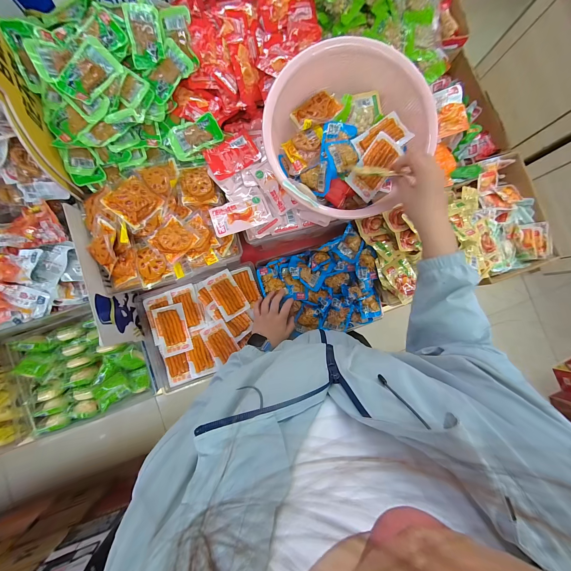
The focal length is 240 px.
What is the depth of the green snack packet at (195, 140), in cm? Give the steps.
Endpoints: (171, 152), (217, 123)
True span ≈ 12.1 cm
Span in pixels = sqrt((217 - 171)^2 + (152 - 123)^2) = 54 px
Depth = focal length * true span / span in pixels = 240 * 12.1 / 54 = 53.8 cm
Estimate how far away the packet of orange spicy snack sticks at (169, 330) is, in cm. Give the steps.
Endpoints: (165, 306), (178, 354)
True span ≈ 12.3 cm
Span in pixels = sqrt((178 - 165)^2 + (354 - 306)^2) = 50 px
Depth = focal length * true span / span in pixels = 240 * 12.3 / 50 = 59.0 cm
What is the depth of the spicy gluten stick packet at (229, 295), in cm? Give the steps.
Endpoints: (214, 274), (239, 315)
True span ≈ 12.0 cm
Span in pixels = sqrt((239 - 214)^2 + (315 - 274)^2) = 48 px
Depth = focal length * true span / span in pixels = 240 * 12.0 / 48 = 60.0 cm
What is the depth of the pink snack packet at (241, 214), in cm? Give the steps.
Endpoints: (212, 225), (268, 207)
True span ≈ 13.2 cm
Span in pixels = sqrt((268 - 212)^2 + (225 - 207)^2) = 59 px
Depth = focal length * true span / span in pixels = 240 * 13.2 / 59 = 53.7 cm
